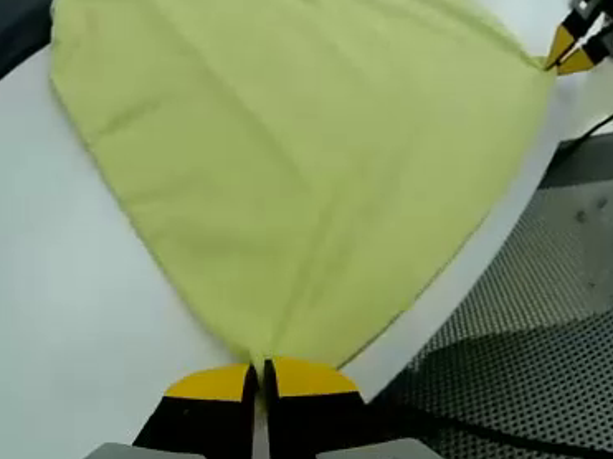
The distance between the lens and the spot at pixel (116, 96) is 14.7 cm.
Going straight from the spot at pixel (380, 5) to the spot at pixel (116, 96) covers 19.9 cm.
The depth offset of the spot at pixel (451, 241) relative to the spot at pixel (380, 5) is -4.9 cm.
